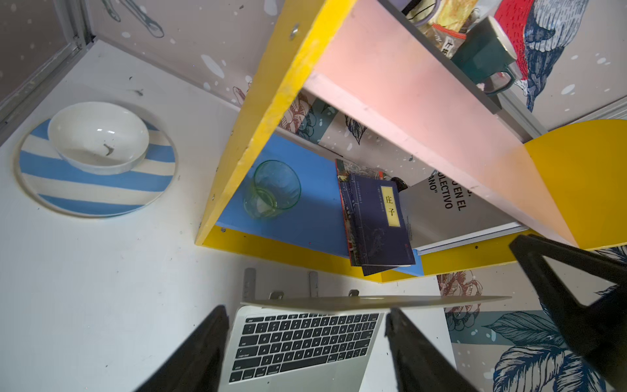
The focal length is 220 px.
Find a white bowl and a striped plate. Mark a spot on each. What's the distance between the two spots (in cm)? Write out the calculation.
White bowl: at (96, 134), depth ≈ 38.3 cm
Striped plate: at (77, 192), depth ≈ 35.5 cm
Offset in the image plane ≈ 9.6 cm
Depth offset = 38.3 - 35.5 = 2.8 cm
Total distance = √(offset in the image plane² + depth offset²) = √(9.6² + 2.8²) = 10.0 cm
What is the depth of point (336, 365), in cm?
41.9
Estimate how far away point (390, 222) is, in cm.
49.1
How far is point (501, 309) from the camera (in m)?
0.676
